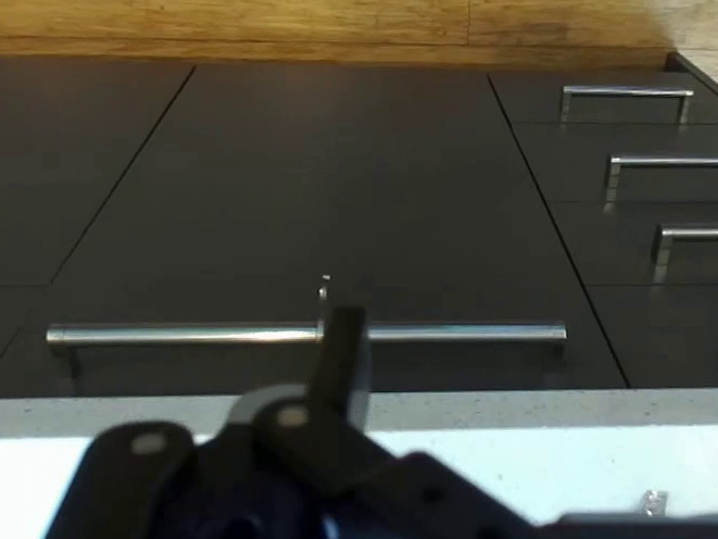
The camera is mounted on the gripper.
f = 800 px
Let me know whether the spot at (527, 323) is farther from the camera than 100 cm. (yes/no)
no
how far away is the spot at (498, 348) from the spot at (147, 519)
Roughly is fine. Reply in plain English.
Close to 46 cm.
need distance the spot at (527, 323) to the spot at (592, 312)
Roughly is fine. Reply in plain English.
Around 10 cm.
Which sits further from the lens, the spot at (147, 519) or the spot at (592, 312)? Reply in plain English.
That's the spot at (592, 312).
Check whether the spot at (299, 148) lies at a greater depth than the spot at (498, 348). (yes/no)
yes
